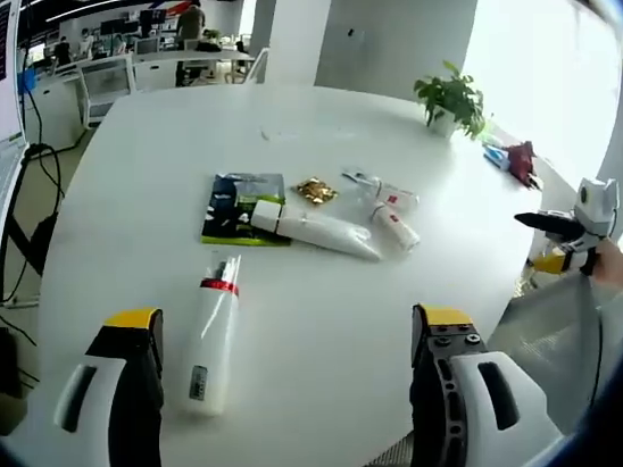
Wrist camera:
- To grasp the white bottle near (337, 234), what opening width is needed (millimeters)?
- 40 millimeters
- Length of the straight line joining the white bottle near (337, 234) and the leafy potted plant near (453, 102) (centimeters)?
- 93.6 centimeters
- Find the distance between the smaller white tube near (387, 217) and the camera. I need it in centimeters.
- 34.2 centimeters
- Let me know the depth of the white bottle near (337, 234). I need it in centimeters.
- 30.9 centimeters
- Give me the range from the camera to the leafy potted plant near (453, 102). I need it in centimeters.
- 78.8 centimeters
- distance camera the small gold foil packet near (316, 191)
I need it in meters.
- 0.412 meters
